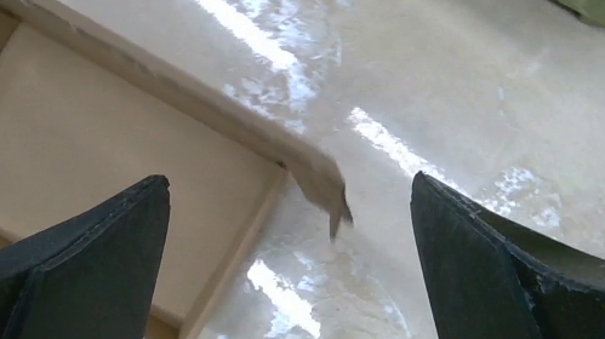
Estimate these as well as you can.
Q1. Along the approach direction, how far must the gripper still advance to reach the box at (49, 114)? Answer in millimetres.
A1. 147 mm

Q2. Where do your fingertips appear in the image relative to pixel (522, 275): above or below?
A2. above

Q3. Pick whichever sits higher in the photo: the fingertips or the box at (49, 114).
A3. the box at (49, 114)

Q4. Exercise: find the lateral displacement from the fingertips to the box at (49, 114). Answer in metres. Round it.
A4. 0.18 m to the left

